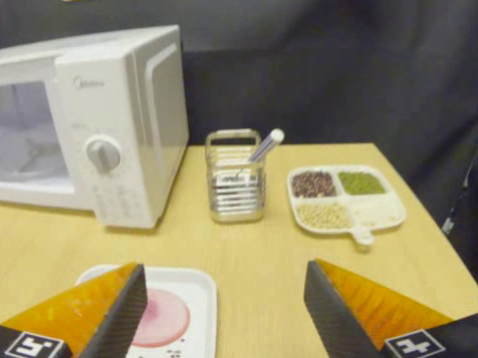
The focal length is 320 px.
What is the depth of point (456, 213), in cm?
77.8
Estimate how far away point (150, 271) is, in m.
0.324
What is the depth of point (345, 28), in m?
0.665
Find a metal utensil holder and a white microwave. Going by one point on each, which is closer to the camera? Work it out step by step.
Metal utensil holder: pixel (237, 175), depth ≈ 43.9 cm
White microwave: pixel (90, 126), depth ≈ 33.2 cm
Depths: 33.2 < 43.9
Closer: white microwave
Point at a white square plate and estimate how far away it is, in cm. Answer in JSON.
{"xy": [195, 347], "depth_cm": 24.0}
